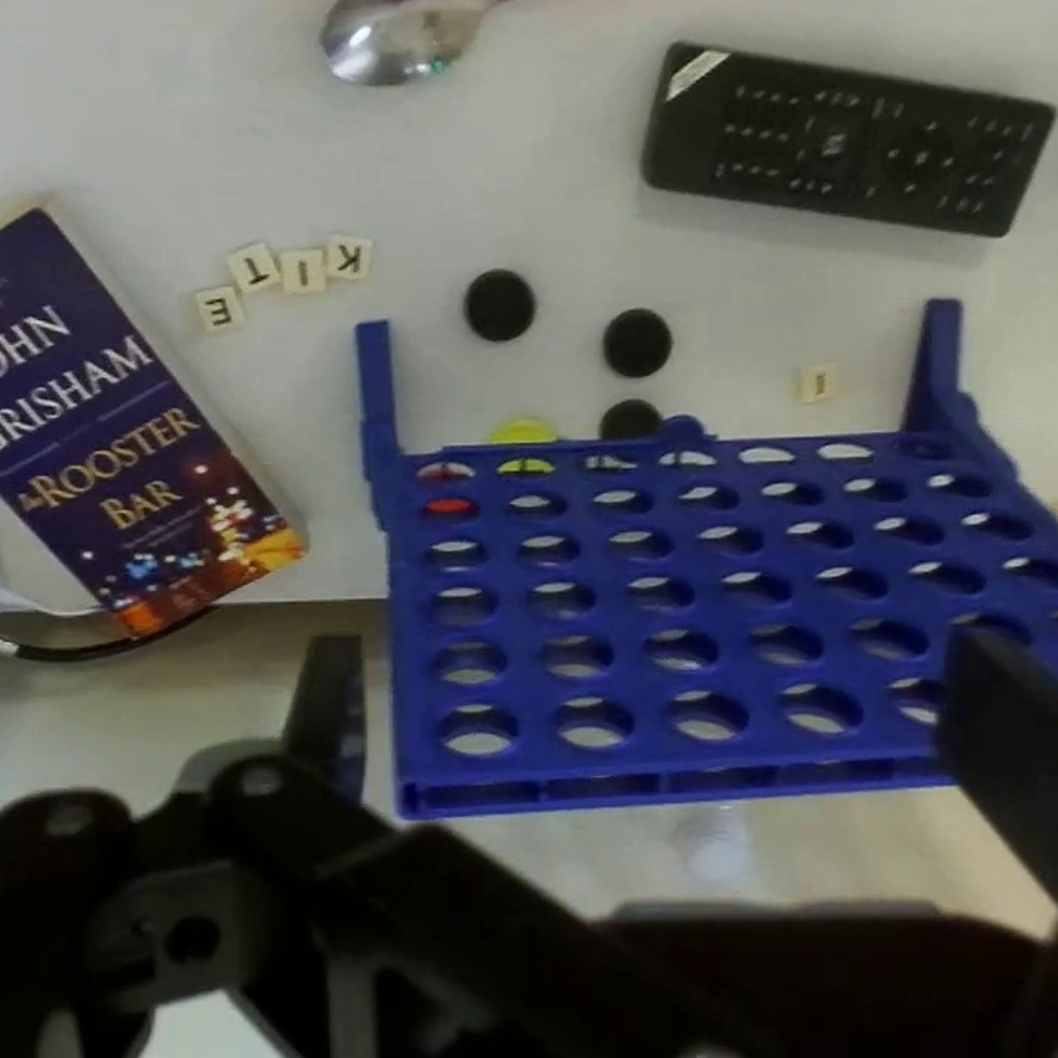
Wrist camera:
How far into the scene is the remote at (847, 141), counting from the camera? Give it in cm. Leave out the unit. 43.9
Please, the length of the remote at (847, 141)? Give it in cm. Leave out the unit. 16.4
